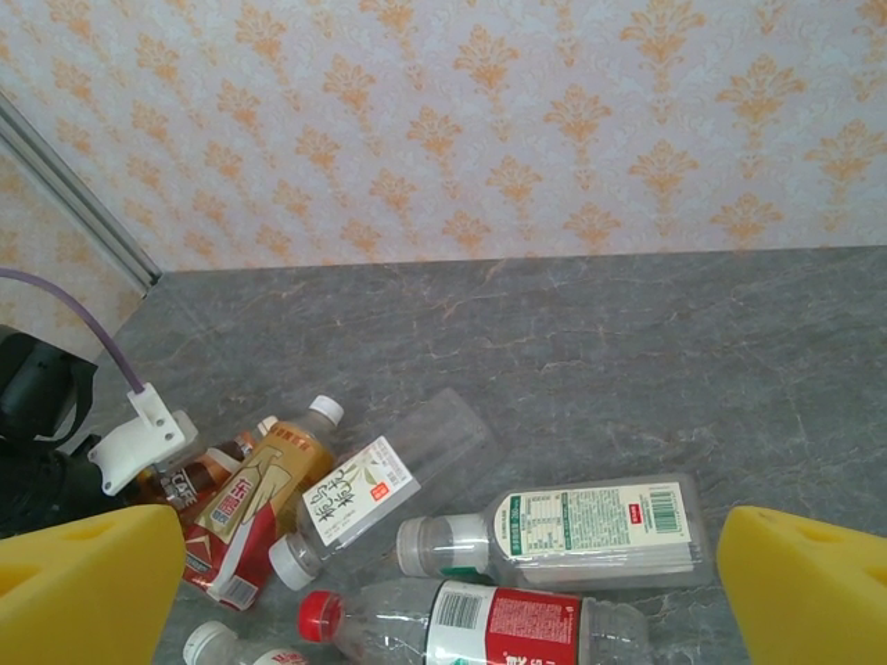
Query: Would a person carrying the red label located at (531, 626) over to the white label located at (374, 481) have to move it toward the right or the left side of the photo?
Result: left
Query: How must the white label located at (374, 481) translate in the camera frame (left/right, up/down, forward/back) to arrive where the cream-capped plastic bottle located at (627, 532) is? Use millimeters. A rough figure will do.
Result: 164 to the right, 4 down and 95 back
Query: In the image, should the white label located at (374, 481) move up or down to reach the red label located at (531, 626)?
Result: down
